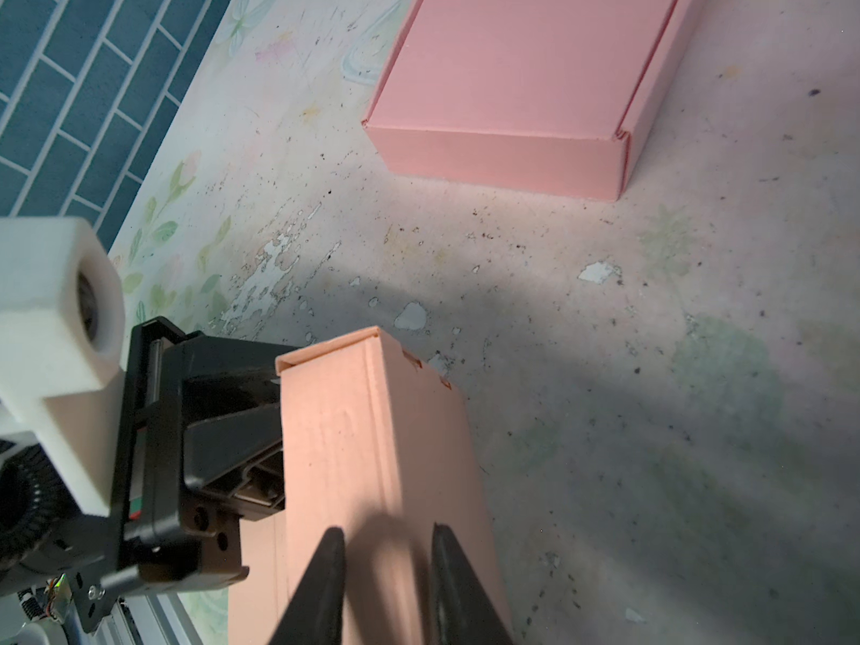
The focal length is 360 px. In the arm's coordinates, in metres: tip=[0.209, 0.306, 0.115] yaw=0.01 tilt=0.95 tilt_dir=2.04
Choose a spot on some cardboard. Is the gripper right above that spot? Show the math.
Cardboard: pixel (380, 455)
Going straight down, the gripper lands at: (379, 546)
Gap right in the picture ~ 0.001 m
Gap up in the picture ~ 0.021 m
Picture right, in the arm's axes = (cos(yaw), sin(yaw)) = (cos(0.01), sin(0.01)) = (1.000, 0.010)
Picture up, in the arm's axes = (-sin(yaw), cos(yaw)) = (-0.010, 1.000)
Move = gap right * picture right + gap up * picture up = 0.001 * (1.000, 0.010) + 0.021 * (-0.010, 1.000) = (0.001, 0.021) m
Goal = tip + move = (0.209, 0.306) + (0.001, 0.021) = (0.210, 0.327) m
Distance to move = sqrt(0.001**2 + 0.021**2) = 0.021 m
Lined up (within 0.02 m)? 0.021 >= 0.02, so no
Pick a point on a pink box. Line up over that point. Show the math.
Pink box: pixel (520, 95)
Going straight down, the gripper lands at: (379, 546)
Gap right in the picture ~ 0.048 m
Gap up in the picture ~ 0.181 m
Picture right, in the arm's axes = (cos(yaw), sin(yaw)) = (cos(0.01), sin(0.01)) = (1.000, 0.010)
Picture up, in the arm's axes = (-sin(yaw), cos(yaw)) = (-0.010, 1.000)
Move = gap right * picture right + gap up * picture up = 0.048 * (1.000, 0.010) + 0.181 * (-0.010, 1.000) = (0.046, 0.181) m
Goal = tip + move = (0.209, 0.306) + (0.046, 0.181) = (0.255, 0.487) m
Distance to move = sqrt(0.046**2 + 0.181**2) = 0.187 m
Already lined up (within 0.02 m)? 0.187 >= 0.02, so no
